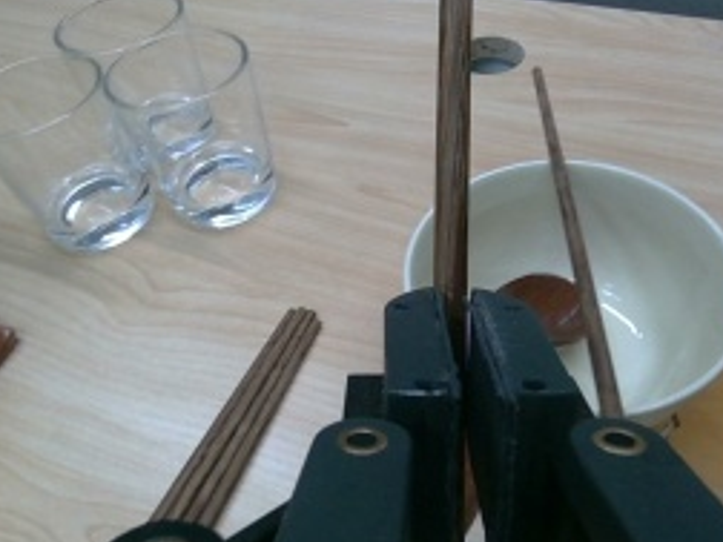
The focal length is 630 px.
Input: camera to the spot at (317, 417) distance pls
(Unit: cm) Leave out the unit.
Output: 27.5
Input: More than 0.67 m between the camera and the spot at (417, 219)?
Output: No.
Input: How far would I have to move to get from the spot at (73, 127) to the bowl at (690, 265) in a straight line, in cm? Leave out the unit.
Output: 28.6
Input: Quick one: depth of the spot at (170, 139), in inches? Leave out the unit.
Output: 12.4
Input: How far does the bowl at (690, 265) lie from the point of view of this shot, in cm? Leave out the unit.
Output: 23.7
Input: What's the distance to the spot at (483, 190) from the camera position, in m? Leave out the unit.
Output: 0.261
